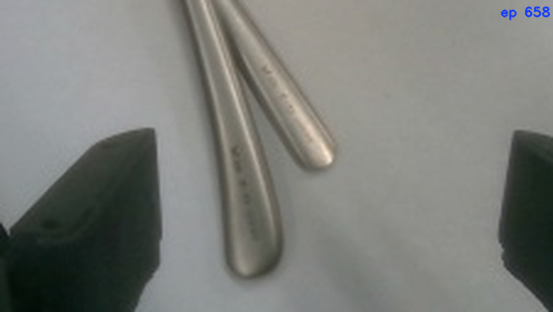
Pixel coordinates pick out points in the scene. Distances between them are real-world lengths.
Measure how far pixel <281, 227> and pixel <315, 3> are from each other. Approximately 7.8 cm
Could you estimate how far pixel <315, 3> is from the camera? Approximately 18.4 cm
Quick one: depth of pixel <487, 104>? Approximately 17.7 cm
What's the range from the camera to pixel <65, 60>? Approximately 17.8 cm
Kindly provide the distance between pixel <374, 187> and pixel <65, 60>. Approximately 11.1 cm
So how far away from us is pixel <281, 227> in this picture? Approximately 16.5 cm
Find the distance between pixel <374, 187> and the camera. Approximately 17.1 cm
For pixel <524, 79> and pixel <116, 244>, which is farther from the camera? Pixel <524, 79>
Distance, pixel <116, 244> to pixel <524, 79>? Approximately 15.2 cm
